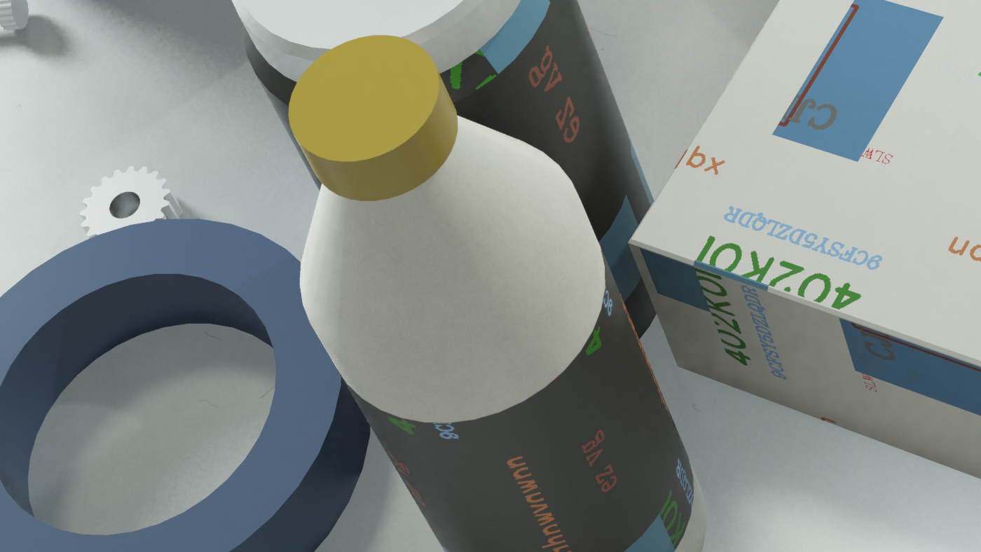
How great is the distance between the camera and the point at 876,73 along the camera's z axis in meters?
0.64

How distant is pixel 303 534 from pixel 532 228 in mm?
155

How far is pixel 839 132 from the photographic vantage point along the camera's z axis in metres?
0.64

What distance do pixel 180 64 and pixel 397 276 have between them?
0.26 m

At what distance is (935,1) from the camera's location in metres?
0.65

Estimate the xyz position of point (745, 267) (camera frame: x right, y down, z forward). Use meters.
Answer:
(0.058, -0.002, 0.624)

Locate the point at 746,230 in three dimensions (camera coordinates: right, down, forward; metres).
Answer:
(0.058, -0.010, 0.630)

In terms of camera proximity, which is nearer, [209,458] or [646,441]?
[646,441]

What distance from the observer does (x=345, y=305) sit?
1.806ft

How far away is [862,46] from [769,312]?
70 mm

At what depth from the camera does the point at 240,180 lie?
2.472 feet

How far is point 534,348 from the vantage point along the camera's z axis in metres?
0.55

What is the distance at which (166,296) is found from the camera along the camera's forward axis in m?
0.72

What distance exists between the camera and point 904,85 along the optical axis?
640mm

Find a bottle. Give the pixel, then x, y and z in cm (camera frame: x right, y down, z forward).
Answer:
(480, 321), at (-0.2, 0.9, 54.5)

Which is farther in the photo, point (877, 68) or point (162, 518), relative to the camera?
point (162, 518)

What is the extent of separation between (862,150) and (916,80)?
0.073 feet

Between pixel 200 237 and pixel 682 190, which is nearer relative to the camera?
pixel 682 190
